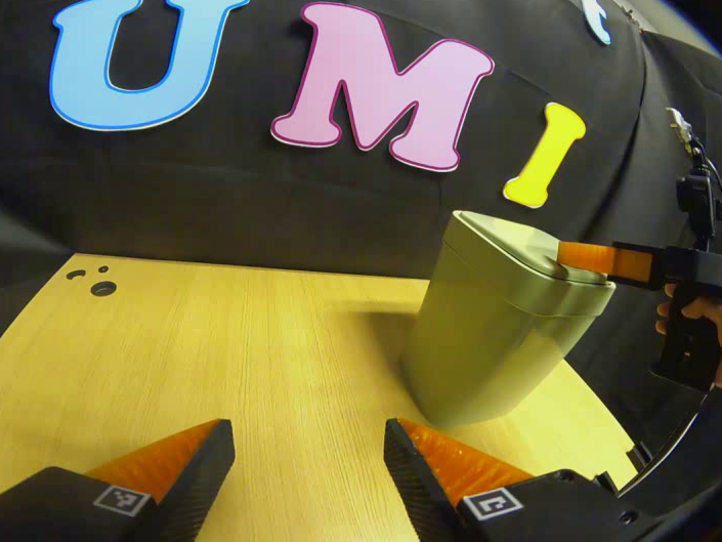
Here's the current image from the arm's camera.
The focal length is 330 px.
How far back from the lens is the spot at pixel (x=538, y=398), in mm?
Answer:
Close to 535 mm.
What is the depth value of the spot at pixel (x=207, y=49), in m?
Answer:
The depth is 0.346 m.
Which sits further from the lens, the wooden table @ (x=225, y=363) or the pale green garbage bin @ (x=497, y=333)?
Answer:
the wooden table
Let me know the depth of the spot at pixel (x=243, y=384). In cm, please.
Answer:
The depth is 41.1 cm.
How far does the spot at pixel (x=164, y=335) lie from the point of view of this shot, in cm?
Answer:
44.4 cm from the camera.
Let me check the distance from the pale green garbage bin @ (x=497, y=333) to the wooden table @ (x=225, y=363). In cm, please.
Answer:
approx 37.4 cm
